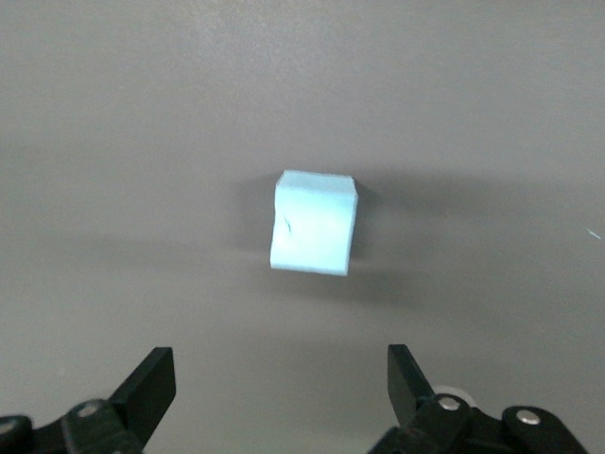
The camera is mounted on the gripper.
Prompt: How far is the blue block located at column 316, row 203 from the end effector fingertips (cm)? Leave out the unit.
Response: 12.4

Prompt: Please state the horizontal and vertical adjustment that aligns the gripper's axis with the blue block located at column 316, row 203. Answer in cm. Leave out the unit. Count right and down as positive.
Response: 1.8, -7.3

